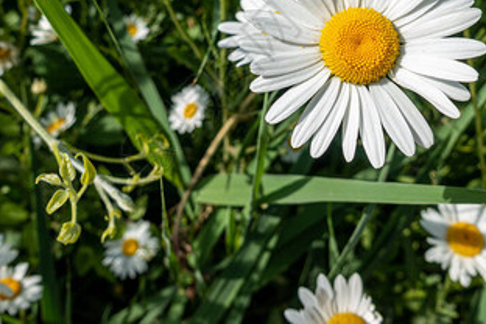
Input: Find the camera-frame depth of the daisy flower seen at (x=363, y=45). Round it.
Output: 16 cm
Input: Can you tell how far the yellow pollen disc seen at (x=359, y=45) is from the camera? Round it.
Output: 16 cm
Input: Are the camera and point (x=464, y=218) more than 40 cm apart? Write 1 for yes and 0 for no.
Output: 0
